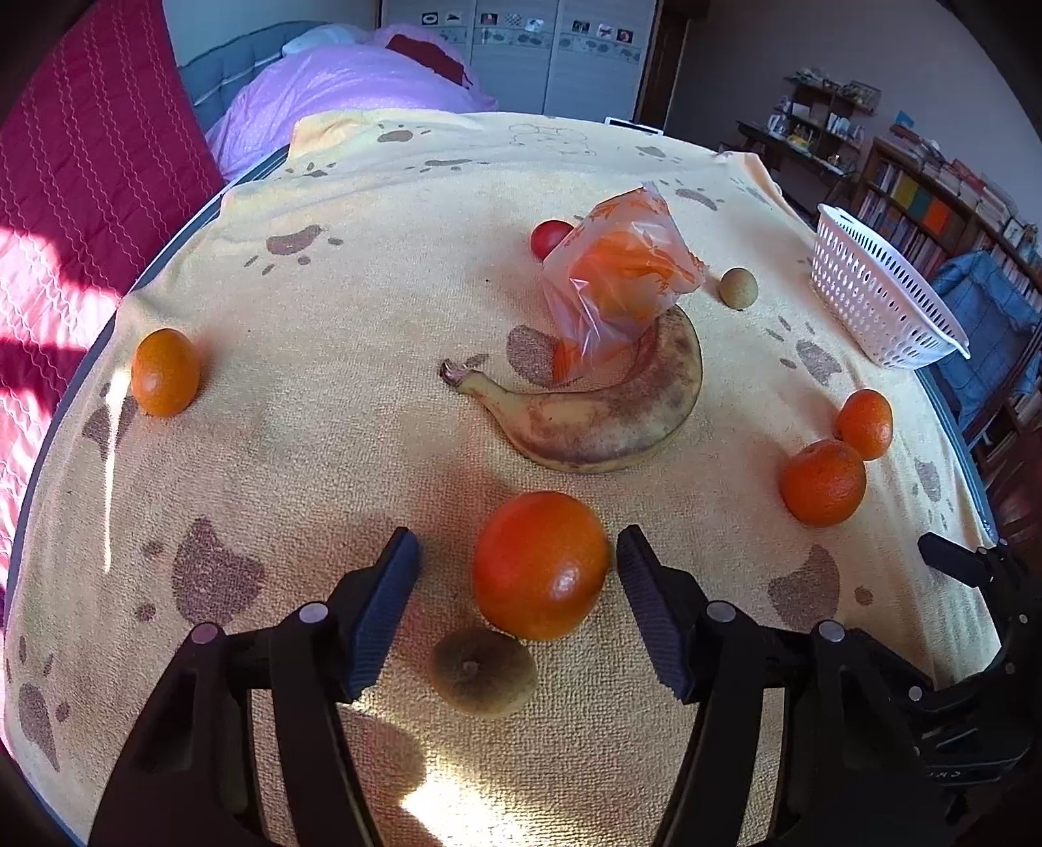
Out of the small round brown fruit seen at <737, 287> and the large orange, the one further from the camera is the small round brown fruit.
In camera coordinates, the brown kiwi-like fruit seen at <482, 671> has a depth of 8.6 cm.
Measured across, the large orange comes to 3.6 cm.
